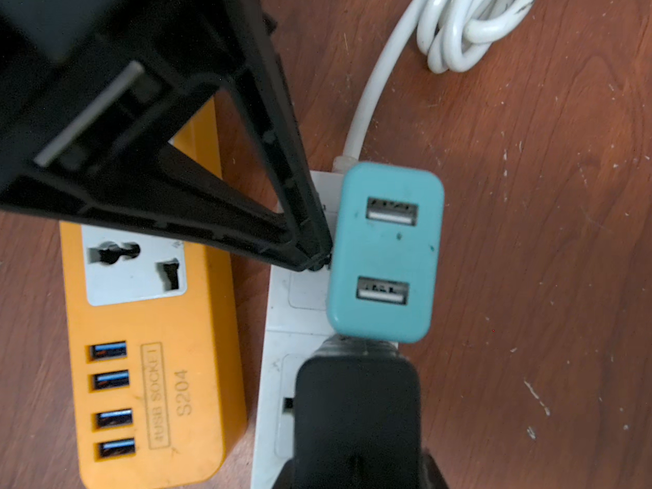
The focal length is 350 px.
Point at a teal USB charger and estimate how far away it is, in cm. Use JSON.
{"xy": [385, 251], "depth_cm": 8.5}
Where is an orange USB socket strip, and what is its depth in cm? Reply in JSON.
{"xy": [149, 351], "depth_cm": 12.1}
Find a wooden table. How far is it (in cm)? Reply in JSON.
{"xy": [635, 297], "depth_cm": 17.2}
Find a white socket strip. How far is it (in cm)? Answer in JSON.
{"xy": [276, 319], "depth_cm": 12.5}
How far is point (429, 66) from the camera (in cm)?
15.3
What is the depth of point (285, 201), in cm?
9.8
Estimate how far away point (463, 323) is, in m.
0.164
